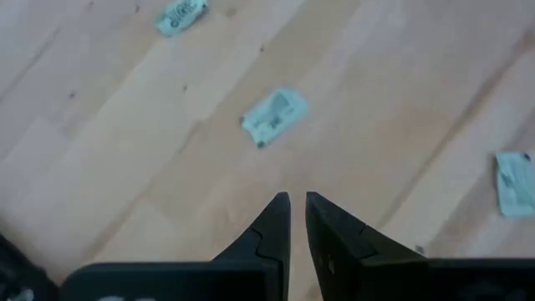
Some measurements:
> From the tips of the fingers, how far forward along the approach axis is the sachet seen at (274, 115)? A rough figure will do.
About 15 centimeters.
